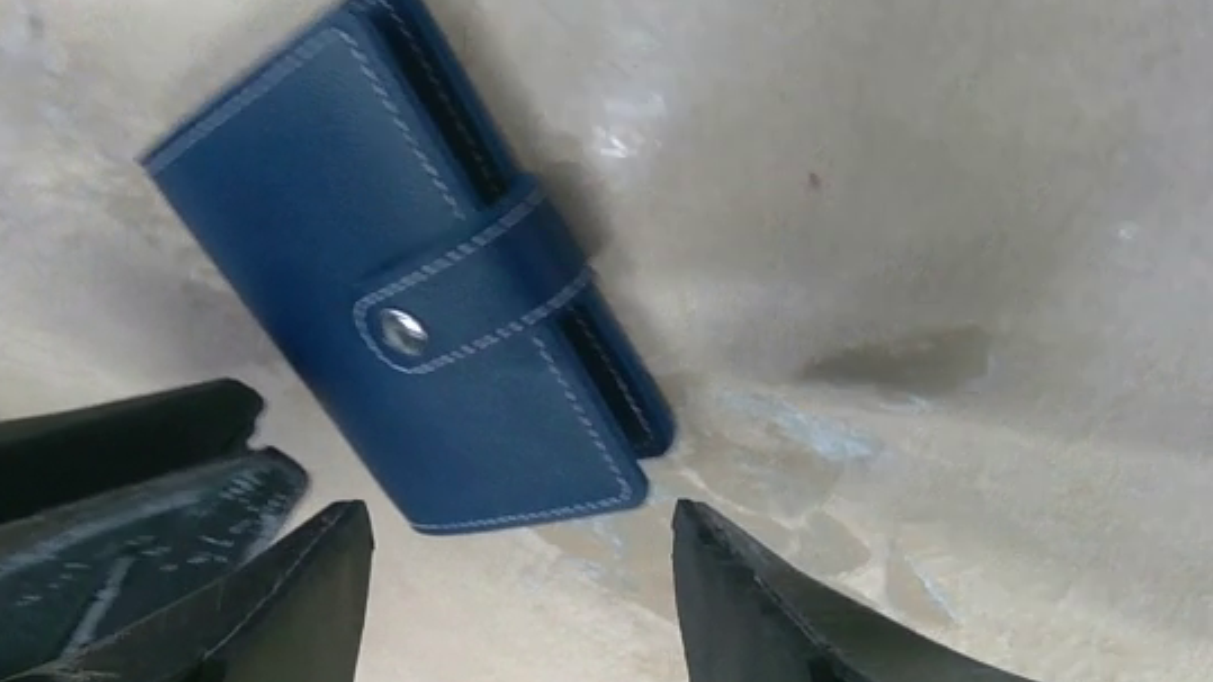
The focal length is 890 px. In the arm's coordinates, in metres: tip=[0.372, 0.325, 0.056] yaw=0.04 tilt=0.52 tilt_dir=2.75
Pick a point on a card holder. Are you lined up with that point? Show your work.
Card holder: at (347, 183)
Where the gripper would land: (577, 436)
Gap right in the picture ≈ -0.042 m
Gap up in the picture ≈ 0.043 m
Picture right, in the arm's axes = (cos(yaw), sin(yaw)) = (cos(0.04), sin(0.04)) = (0.999, 0.040)
Picture up, in the arm's axes = (-sin(yaw), cos(yaw)) = (-0.040, 0.999)
Move = gap right × picture right + gap up × picture up = -0.042 × (0.999, 0.040) + 0.043 × (-0.040, 0.999) = (-0.044, 0.041) m
Goal = tip + move = (0.372, 0.325) + (-0.044, 0.041) = (0.328, 0.366) m
Distance to move = √((-0.044)² + 0.041²) = 0.060 m
Lined up (within 0.02 m)? 0.060 ≥ 0.02, so no
